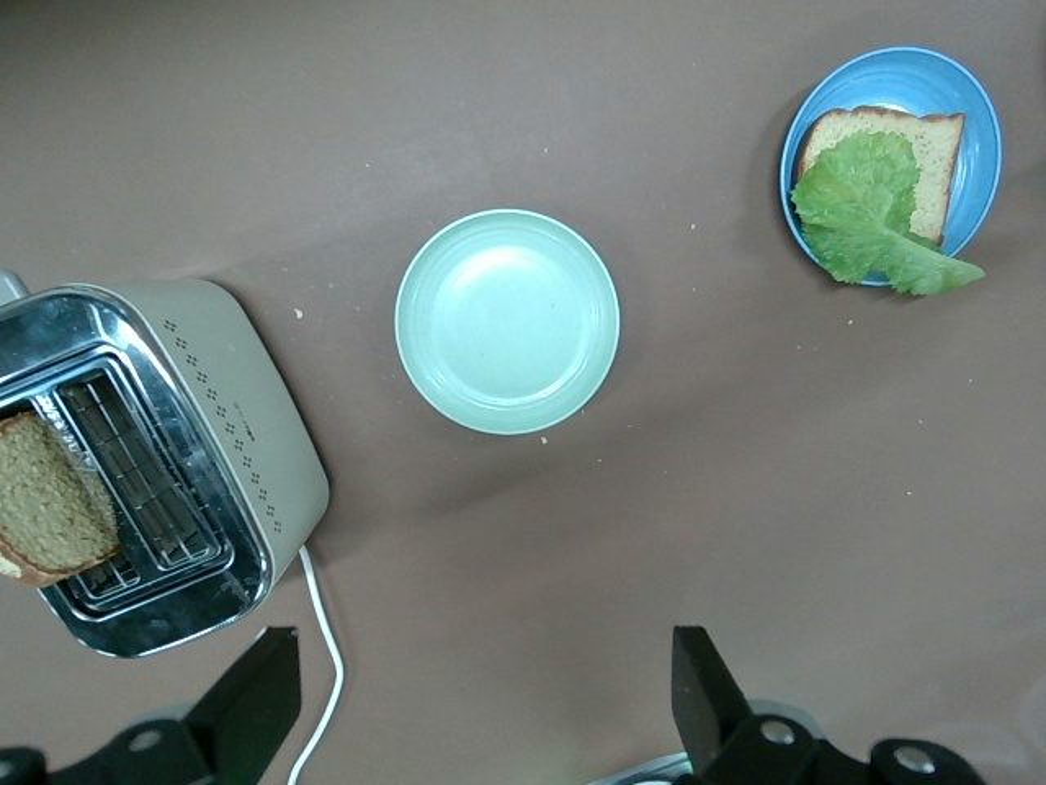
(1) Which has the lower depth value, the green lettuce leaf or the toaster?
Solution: the toaster
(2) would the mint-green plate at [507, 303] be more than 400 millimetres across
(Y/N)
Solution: N
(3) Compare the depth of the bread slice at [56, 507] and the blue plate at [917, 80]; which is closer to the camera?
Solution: the bread slice
